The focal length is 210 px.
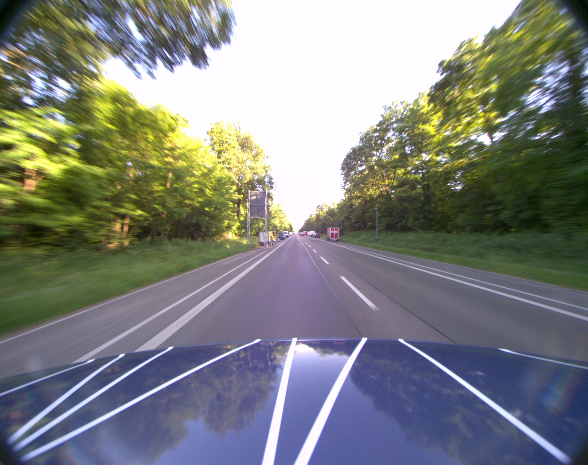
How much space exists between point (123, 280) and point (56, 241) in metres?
8.08

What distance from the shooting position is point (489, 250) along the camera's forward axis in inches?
528

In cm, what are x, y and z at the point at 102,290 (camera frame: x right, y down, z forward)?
(-578, 168, 619)

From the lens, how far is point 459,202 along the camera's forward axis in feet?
63.1

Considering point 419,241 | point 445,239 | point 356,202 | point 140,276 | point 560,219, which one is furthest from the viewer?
point 356,202

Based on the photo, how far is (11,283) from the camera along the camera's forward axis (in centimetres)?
690

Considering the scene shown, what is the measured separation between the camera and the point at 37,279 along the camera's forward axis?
713cm

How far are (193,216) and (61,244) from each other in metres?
10.2

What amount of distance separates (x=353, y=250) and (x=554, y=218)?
12077 millimetres

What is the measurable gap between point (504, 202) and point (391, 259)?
38.7ft

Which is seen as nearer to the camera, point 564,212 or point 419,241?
point 564,212

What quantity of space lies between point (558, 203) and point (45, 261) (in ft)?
88.2

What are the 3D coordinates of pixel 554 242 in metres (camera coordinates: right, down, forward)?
(13.60, 0.41, 10.83)

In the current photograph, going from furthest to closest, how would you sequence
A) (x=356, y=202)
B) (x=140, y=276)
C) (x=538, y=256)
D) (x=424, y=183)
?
(x=356, y=202) → (x=424, y=183) → (x=538, y=256) → (x=140, y=276)

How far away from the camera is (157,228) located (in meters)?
17.9

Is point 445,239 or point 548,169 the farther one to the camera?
point 445,239

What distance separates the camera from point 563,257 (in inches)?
388

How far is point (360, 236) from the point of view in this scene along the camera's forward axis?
40.9 metres

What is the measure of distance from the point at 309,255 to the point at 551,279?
10.7 meters

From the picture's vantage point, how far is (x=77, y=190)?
9.28m

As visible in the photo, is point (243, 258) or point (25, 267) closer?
point (25, 267)

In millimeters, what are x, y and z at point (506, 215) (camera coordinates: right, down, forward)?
(15151, -1370, 14796)

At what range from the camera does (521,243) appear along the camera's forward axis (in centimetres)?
1197
